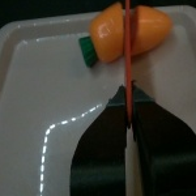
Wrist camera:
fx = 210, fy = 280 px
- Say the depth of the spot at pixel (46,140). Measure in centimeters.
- Approximately 18.7 cm
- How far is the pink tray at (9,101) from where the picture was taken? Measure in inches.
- Approximately 8.0 in
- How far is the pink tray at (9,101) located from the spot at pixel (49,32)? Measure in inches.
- Approximately 2.5 in
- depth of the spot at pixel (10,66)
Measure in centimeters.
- Approximately 21.6 cm
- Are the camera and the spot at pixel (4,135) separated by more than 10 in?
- No
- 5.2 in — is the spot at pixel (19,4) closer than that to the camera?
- No
